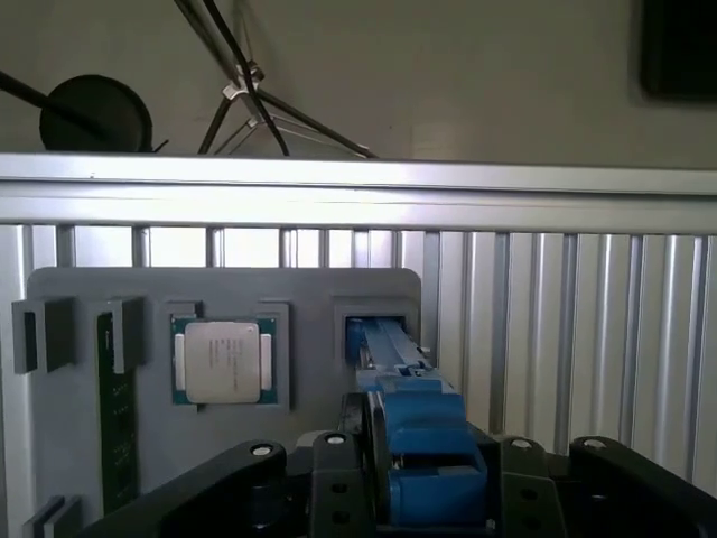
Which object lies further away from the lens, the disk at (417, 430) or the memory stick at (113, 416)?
the memory stick
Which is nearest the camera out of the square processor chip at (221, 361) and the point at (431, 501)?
the point at (431, 501)
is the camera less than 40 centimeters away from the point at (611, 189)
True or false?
true
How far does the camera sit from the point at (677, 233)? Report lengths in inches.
10.5 inches
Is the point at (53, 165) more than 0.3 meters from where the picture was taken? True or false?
false
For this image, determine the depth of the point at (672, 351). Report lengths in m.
0.267 meters
